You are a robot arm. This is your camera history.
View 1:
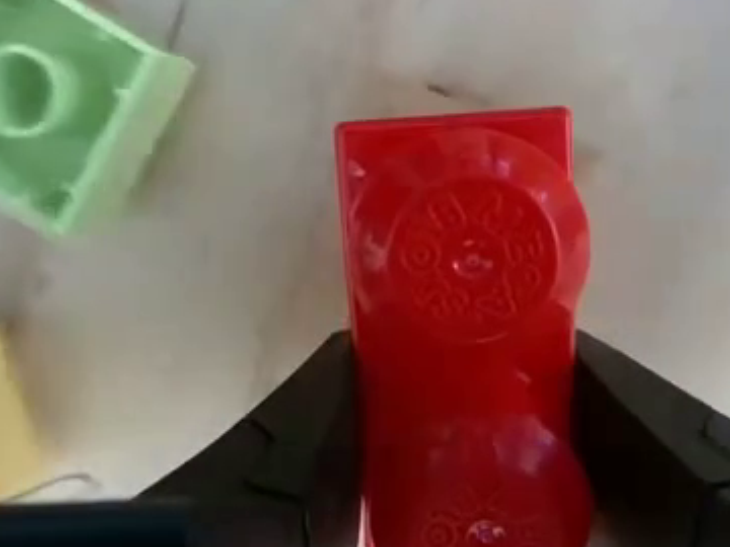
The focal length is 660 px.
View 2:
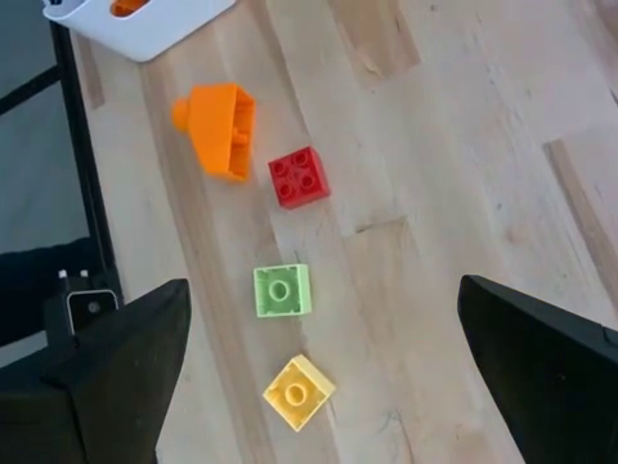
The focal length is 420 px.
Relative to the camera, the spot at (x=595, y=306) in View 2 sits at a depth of 23.4 centimeters.
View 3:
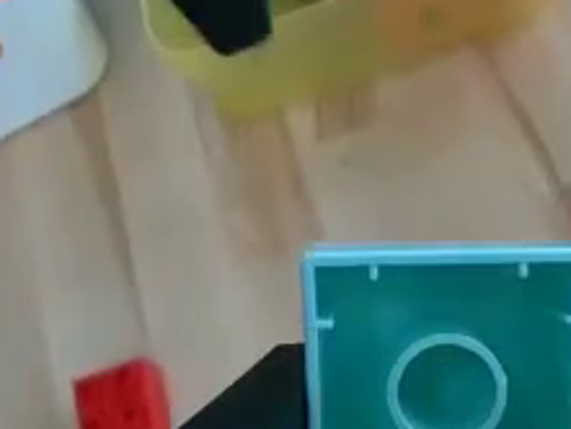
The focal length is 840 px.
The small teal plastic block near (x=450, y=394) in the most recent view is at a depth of 9.0 centimeters.
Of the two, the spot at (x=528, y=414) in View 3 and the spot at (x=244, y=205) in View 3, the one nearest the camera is the spot at (x=528, y=414) in View 3.
